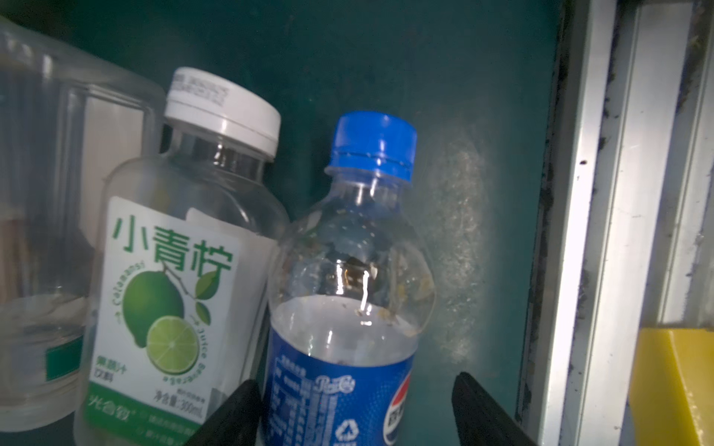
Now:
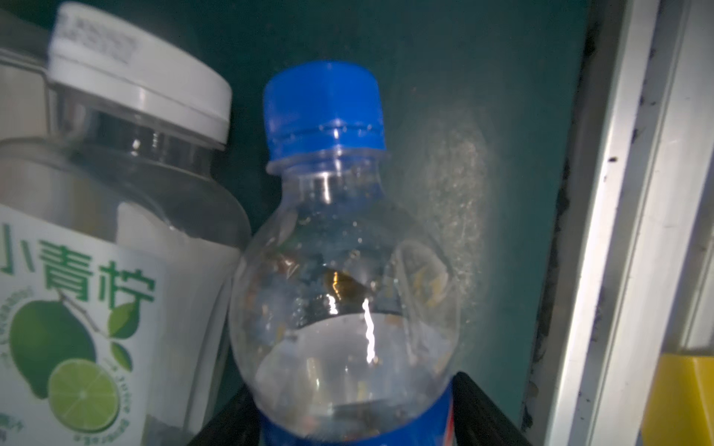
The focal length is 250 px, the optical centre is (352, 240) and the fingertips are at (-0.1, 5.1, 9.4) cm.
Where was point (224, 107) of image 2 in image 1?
[276, 131]
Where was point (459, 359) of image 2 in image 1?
[461, 334]
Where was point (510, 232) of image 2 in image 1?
[501, 224]
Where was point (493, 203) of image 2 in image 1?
[486, 200]
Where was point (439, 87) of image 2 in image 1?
[438, 109]
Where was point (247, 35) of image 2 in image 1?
[289, 76]
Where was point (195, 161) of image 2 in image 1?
[253, 171]
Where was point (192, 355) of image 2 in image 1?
[250, 319]
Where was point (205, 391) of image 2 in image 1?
[256, 348]
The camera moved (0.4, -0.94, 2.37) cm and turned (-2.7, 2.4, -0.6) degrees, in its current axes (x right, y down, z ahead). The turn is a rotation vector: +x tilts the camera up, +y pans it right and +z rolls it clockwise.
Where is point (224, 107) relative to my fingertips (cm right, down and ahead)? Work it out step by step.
In image 1: (276, 131)
Lens distortion: small
With the camera's turn undone = (276, 131) rotated by (2.7, -2.4, 0.6) degrees = (264, 114)
Parallax in x = 264 - 224 = 40 px
Pixels from centre = 264 - 352 = -88 px
Depth = (focal length * move right - pixels from centre * move ahead) / parallax = (250 * 0.4 - (-88) * 2.37) / 40 = (100 - (-208.56)) / 40 = 308.56 / 40 = 7.7 cm
Right of the camera ~ -4.0 cm
Down from the camera ~ -3.9 cm
Offset = (right, down, depth) - fingertips = (-4.0, -3.9, 7.7) - (-0.1, 5.1, 9.4) = (-3.9, -9.0, -1.7) cm
Between the fingers? no
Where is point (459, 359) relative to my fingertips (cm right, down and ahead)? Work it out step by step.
In image 1: (461, 334)
Lens distortion: small
With the camera's turn undone = (461, 334) rotated by (2.7, -2.4, 0.6) degrees = (446, 320)
Parallax in y = 320 - 359 = -39 px
Pixels from centre = 320 - 240 = 80 px
Depth = (focal length * move down - pixels from centre * move ahead) / parallax = (250 * (-0.94) - 80 * 2.37) / (-39) = (-235 - 189.6) / (-39) = -424.6 / (-39) = 10.9 cm
Right of the camera ~ 4.7 cm
Down from the camera ~ 4.8 cm
Offset = (right, down, depth) - fingertips = (4.7, 4.8, 10.9) - (-0.1, 5.1, 9.4) = (4.8, -0.3, 1.5) cm
Between the fingers? maybe
